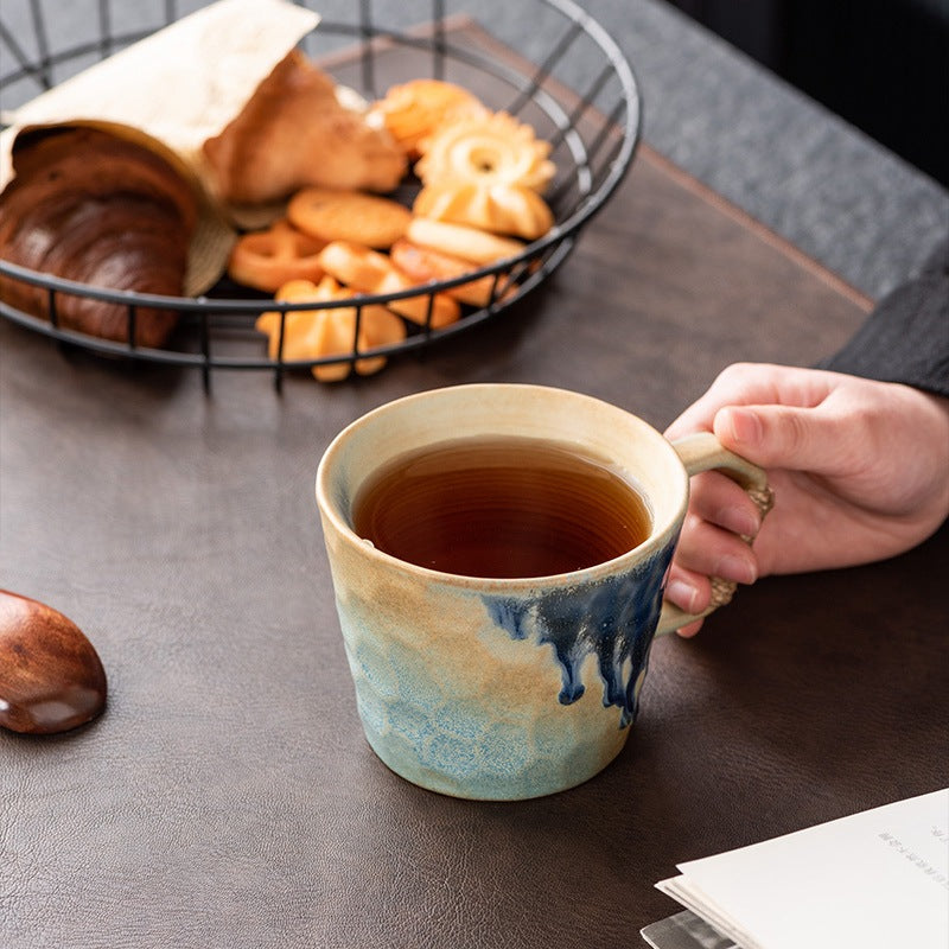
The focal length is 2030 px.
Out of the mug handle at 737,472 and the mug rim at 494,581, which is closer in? the mug rim
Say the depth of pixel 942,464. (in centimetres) 64.4 cm
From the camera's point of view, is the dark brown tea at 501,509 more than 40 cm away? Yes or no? yes
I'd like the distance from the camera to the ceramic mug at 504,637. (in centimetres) 49.4 cm
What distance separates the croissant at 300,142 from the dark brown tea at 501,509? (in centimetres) 26.4 cm
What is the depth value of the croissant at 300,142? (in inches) 29.9 in
